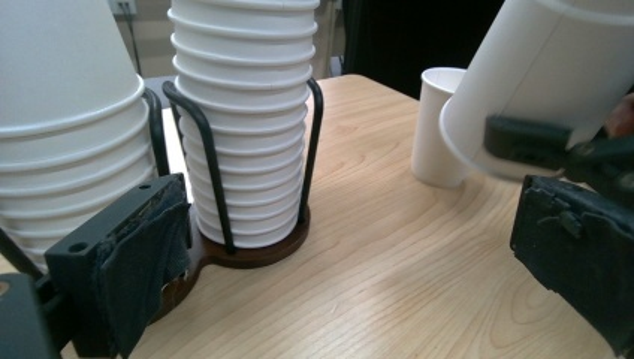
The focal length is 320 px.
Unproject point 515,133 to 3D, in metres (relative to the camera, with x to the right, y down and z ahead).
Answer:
(0.102, -0.023, 0.164)

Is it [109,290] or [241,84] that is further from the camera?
[241,84]

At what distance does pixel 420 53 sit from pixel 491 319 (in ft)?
4.130

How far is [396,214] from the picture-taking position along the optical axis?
0.315m

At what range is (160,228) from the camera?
7.5 centimetres

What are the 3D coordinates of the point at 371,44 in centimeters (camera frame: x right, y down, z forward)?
(25.7, -61.3, 147.0)

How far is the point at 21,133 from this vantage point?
127 millimetres

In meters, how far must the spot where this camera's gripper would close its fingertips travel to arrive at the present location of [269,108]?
0.098

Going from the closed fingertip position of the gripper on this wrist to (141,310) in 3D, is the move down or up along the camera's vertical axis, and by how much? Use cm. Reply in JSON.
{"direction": "down", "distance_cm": 2.2}

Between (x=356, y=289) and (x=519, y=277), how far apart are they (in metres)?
0.136

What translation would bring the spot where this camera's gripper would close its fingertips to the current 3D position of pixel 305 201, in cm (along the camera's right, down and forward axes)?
(-1.8, 1.2, 15.6)

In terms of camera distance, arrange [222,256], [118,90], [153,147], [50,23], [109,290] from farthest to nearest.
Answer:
[222,256] → [153,147] → [118,90] → [50,23] → [109,290]

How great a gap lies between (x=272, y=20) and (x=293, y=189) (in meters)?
0.120

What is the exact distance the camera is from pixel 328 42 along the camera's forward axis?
1896 mm

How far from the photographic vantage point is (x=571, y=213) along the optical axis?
0.232 feet

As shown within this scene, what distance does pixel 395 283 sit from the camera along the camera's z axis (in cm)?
24.9

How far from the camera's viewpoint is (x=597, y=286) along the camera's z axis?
0.216ft

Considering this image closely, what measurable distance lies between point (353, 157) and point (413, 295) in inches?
7.66

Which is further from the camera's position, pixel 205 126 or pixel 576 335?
pixel 576 335

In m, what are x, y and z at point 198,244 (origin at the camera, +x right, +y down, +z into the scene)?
(-0.091, 0.051, 0.253)

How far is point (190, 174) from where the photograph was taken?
23.6 cm

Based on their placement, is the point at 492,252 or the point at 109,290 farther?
the point at 492,252

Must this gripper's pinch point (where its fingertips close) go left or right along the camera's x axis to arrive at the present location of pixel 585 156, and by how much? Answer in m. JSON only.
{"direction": "right", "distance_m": 0.112}

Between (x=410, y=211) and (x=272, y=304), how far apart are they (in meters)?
0.165

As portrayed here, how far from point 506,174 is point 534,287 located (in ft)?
0.408

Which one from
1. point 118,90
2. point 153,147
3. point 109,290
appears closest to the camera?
point 109,290

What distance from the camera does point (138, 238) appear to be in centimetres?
6.8
